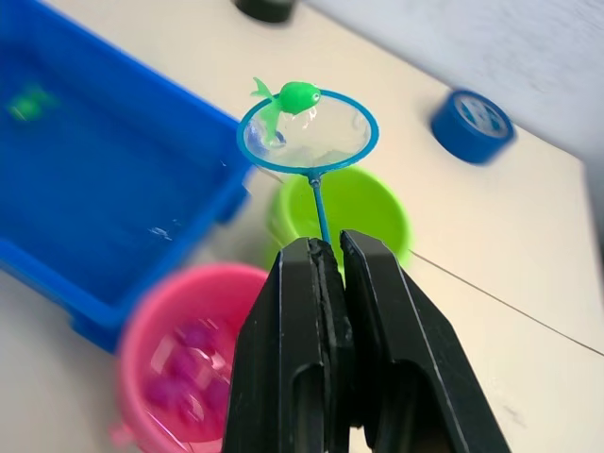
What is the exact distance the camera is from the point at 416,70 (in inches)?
26.19

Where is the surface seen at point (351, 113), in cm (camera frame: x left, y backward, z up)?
(-2.7, -20.4, 6.2)

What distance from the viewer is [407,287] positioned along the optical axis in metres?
0.068

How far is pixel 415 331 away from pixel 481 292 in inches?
16.06

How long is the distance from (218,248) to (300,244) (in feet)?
0.800

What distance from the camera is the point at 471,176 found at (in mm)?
534

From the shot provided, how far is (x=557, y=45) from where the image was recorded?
563 millimetres

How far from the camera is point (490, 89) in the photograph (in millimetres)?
634

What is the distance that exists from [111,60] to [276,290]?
1.142 feet

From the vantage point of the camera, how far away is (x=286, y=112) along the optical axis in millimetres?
203

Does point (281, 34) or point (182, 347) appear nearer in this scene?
point (182, 347)

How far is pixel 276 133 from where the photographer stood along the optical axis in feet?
0.645

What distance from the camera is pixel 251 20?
56.6 cm

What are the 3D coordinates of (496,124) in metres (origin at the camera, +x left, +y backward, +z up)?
(-0.302, -0.569, 0.157)

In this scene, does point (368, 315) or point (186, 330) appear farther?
point (186, 330)

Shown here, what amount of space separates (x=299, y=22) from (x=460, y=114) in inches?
12.02

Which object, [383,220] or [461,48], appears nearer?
[383,220]

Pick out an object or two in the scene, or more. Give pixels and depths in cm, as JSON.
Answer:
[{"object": "green toy fish", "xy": [293, 94], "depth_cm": 20.5}]
